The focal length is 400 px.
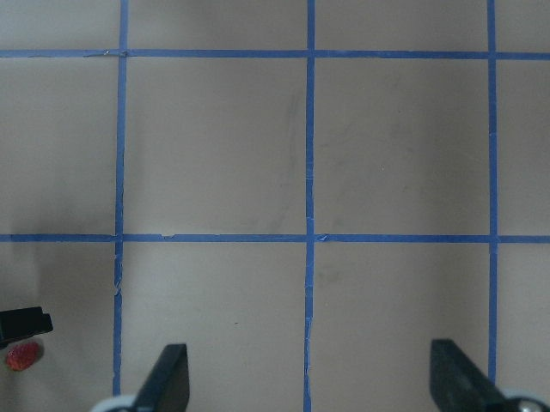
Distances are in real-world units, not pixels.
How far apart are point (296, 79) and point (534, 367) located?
0.480 metres

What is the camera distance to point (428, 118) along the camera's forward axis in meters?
0.512

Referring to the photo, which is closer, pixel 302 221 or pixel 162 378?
pixel 162 378

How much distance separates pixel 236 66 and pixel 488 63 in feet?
1.066

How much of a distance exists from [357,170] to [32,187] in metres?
0.416

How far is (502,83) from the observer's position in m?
0.513

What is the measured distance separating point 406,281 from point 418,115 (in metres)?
0.214

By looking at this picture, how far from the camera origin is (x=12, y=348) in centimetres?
50.4

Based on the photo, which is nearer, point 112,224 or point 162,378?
point 162,378

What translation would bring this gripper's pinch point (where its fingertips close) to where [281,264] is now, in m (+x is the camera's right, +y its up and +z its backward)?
(-0.006, -0.016, -0.348)

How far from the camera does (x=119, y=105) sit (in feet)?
1.671

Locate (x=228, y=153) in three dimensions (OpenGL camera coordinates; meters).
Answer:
(-0.061, 0.069, -0.510)

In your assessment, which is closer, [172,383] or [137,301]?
[172,383]

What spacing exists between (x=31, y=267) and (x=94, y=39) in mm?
302

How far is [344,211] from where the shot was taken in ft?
1.674

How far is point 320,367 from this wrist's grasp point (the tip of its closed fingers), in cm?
38.0

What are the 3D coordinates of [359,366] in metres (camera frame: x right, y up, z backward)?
(0.106, -0.203, -0.508)

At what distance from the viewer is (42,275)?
50.5 centimetres

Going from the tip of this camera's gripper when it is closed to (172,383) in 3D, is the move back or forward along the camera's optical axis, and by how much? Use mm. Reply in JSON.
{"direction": "back", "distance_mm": 36}

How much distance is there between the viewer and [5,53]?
20.01 inches

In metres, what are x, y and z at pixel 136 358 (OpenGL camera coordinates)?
(-0.178, -0.192, -0.505)

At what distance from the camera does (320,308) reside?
0.509 meters

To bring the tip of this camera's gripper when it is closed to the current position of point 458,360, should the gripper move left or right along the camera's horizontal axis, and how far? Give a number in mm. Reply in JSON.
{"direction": "right", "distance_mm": 46}

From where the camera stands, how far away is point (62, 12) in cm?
51.1

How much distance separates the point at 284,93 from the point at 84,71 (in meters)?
0.257
